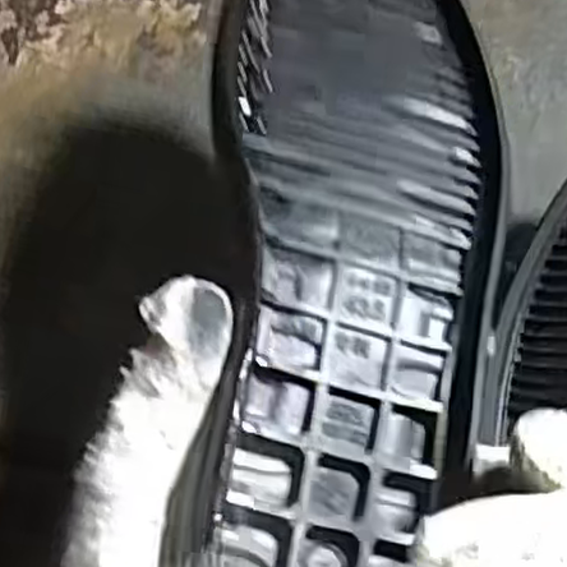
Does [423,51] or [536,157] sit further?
[536,157]

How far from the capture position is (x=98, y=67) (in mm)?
602

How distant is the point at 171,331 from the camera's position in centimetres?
25.7

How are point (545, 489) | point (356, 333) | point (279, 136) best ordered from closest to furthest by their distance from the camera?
point (545, 489) → point (356, 333) → point (279, 136)

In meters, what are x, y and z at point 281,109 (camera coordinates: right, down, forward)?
(0.000, -0.061, 0.332)

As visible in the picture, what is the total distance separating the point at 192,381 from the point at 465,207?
12.4 cm

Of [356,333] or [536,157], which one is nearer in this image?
[356,333]

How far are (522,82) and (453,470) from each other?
361mm

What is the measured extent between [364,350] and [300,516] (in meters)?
0.058

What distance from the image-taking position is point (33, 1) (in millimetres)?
636

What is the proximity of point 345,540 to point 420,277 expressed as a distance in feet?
0.299

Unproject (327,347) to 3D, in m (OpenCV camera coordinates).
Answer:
(0.014, 0.020, 0.282)

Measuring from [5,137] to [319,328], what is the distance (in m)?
0.353

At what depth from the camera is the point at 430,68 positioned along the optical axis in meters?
0.354

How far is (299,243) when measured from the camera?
295 mm

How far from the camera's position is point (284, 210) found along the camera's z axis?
0.988ft

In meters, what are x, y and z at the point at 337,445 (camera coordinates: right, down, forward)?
(0.017, 0.049, 0.277)

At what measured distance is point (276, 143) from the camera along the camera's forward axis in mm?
318

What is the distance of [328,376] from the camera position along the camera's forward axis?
0.279m

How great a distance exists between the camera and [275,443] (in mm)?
263

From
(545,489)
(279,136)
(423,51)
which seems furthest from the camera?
(423,51)

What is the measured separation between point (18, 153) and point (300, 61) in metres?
0.274

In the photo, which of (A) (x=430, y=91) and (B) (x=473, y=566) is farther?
(A) (x=430, y=91)
